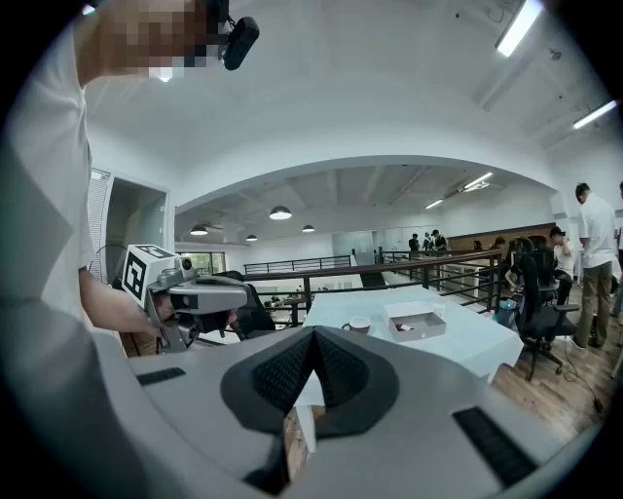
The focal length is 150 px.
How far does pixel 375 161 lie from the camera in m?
1.513

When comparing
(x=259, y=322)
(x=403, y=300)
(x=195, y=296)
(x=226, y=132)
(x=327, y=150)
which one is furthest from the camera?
(x=226, y=132)

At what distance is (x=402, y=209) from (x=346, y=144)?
6.649 m

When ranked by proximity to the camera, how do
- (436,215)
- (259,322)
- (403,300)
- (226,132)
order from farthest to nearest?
(436,215) → (226,132) → (259,322) → (403,300)

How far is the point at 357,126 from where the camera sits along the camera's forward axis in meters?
1.440

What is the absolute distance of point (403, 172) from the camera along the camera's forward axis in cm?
405.5

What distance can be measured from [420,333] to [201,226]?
534.5 cm

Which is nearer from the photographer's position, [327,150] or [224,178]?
[327,150]

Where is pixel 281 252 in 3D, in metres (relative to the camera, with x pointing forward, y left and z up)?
(7.487, 1.631, -0.072)

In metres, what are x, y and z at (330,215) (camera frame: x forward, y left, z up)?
(7.133, -0.851, 1.770)

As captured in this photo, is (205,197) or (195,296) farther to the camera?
(205,197)

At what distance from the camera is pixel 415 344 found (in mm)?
491

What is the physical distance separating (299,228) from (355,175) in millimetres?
3749

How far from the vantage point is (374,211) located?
689.9 cm

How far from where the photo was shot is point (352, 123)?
1448 millimetres

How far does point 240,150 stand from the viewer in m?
1.693

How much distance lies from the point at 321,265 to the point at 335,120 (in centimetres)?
625.8

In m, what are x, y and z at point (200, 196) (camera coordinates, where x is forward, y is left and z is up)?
(1.806, 1.697, 0.827)

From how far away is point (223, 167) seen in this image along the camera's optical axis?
5.700 ft

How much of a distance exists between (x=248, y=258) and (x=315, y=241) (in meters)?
3.758

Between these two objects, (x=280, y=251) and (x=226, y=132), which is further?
(x=280, y=251)

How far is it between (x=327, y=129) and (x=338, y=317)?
2.024m

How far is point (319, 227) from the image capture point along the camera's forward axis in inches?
283.72
